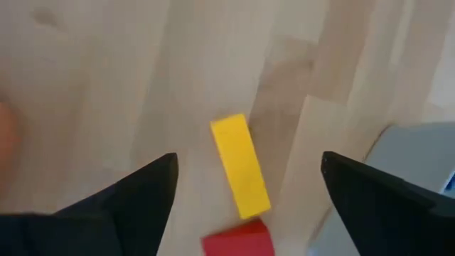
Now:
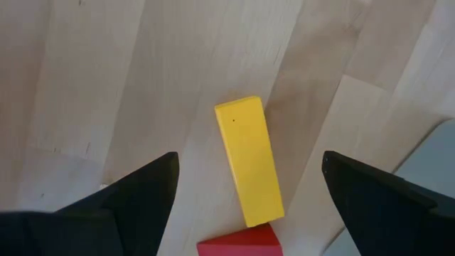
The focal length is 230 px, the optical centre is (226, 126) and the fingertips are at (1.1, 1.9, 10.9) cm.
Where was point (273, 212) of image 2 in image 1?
[261, 205]
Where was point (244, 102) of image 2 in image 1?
[232, 117]
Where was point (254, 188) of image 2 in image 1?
[245, 185]
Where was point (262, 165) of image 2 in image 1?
[250, 168]
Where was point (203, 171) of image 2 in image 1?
[203, 175]
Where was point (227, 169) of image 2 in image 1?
[222, 172]
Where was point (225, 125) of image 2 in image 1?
[219, 136]
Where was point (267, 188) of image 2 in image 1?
[255, 185]
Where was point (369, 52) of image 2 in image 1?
[323, 77]
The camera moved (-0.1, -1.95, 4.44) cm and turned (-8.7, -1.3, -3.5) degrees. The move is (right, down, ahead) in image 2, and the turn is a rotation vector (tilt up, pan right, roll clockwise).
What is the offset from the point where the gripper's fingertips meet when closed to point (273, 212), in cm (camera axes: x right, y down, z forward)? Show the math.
Match in image 1: (261, 205)
Lens distortion: small
Without the rotation = (261, 205) rotated by (8.7, 1.3, 3.5) degrees = (261, 170)
Parallax in y = 170 − 212 = -42 px
Pixels from centre = 170 − 126 = 44 px
Depth = (focal length × move down − pixels from centre × move ahead) ÷ parallax = (230 × (-1.95) − 44 × 4.44) ÷ (-42) = (-448.5 − 195.36) ÷ (-42) = -643.86 ÷ (-42) = 15.3 cm
Right of the camera = (x − centre x) × depth ÷ focal length = (273 − 226) × 15.3 ÷ 230 = 3.1 cm
Down from the camera = (y − centre y) × depth ÷ focal length = (212 − 126) × 15.3 ÷ 230 = 5.7 cm
From the fingertips = (right, down, depth) − fingertips = (3.1, 5.7, 15.3) − (1.1, 1.9, 10.9) = (2.0, 3.8, 4.4) cm
Between the fingers? no
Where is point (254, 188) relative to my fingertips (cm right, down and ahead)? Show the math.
Match in image 1: (245, 185)
Lens distortion: small
Without the rotation = (245, 185) rotated by (8.7, 1.3, 3.5) degrees = (247, 150)
Parallax in y = 150 − 188 = -38 px
Pixels from centre = 150 − 126 = 24 px
Depth = (focal length × move down − pixels from centre × move ahead) ÷ parallax = (230 × (-1.95) − 24 × 4.44) ÷ (-38) = (-448.5 − 106.56) ÷ (-38) = -555.06 ÷ (-38) = 14.6 cm
Right of the camera = (x − centre x) × depth ÷ focal length = (254 − 226) × 14.6 ÷ 230 = 1.8 cm
Down from the camera = (y − centre y) × depth ÷ focal length = (188 − 126) × 14.6 ÷ 230 = 3.9 cm
From the fingertips = (right, down, depth) − fingertips = (1.8, 3.9, 14.6) − (1.1, 1.9, 10.9) = (0.7, 2.0, 3.7) cm
Between the fingers? no
